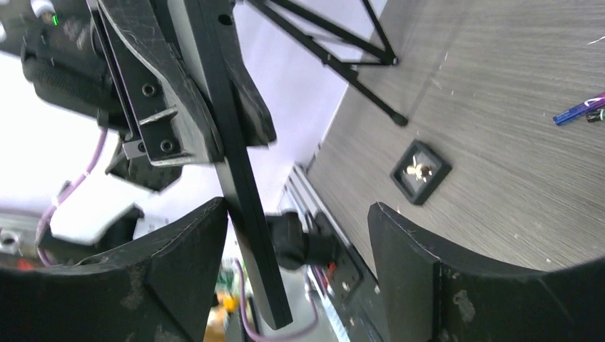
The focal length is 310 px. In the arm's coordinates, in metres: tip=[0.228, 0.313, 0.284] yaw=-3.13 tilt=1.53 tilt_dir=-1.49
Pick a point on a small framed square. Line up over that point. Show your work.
Small framed square: at (421, 170)
Spot straight below the gripper: (297, 206)
Offset right in the image ≈ -0.103 m (measured in the arm's xy plane; from this camera angle, the point appears right of the landing spot)
Offset up in the image ≈ 0.168 m
Image right, in the arm's axes = (cos(yaw), sin(yaw)) = (cos(-3.13), sin(-3.13)) = (-1.000, -0.012)
Image up, in the arm's axes = (-sin(yaw), cos(yaw)) = (0.012, -1.000)
Move = offset right · image right + offset up · image up = -0.103 · (-1.000, -0.012) + 0.168 · (0.012, -1.000) = (0.105, -0.167) m
New position = tip + move = (0.228, 0.313) + (0.105, -0.167) = (0.333, 0.146) m
Distance to move = √(0.105² + (-0.167)²) = 0.197 m
Lined up already (within 0.02 m)? 0.197 ≥ 0.02, so no
